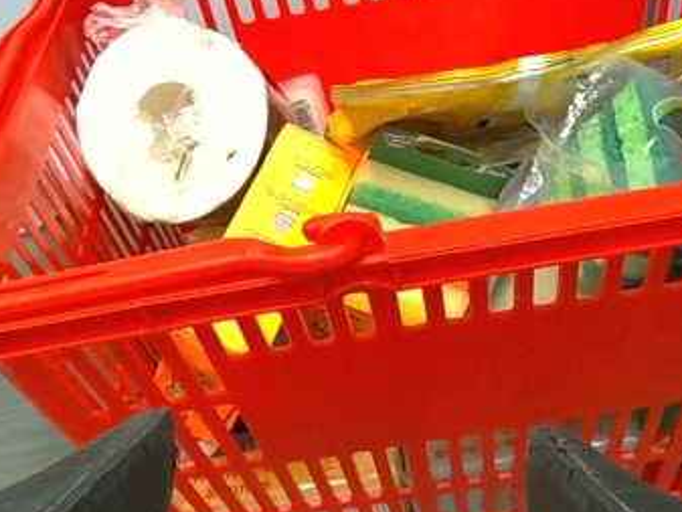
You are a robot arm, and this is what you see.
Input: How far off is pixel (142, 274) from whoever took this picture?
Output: 0.232 m
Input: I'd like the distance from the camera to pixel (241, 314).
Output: 0.243 m
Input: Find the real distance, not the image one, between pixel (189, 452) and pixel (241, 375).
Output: 0.063 m
